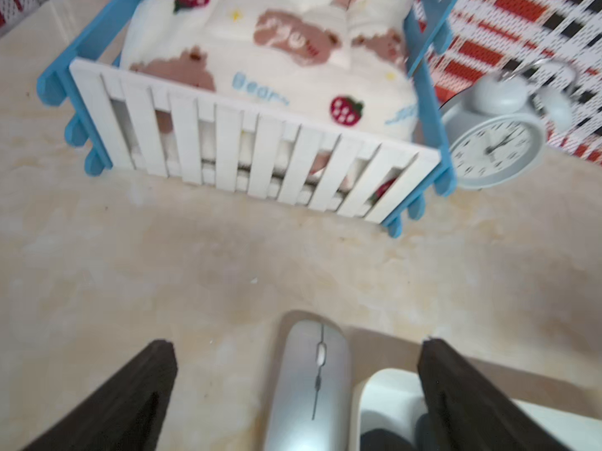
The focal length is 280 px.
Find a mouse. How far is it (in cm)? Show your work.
Position in the image: (308, 420)
Edge pixels: (276, 384), (350, 389)
Size in pixels = √((350 - 276)² + (389 - 384)²) = 74 px
Actual size ≈ 5.5 cm
Distance from the camera = focal length × actual size / size in pixels = 280 × 5.5 / 74 = 20.8 cm
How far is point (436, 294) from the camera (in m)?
0.29
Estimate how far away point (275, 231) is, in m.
0.28
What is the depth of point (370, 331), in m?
0.25
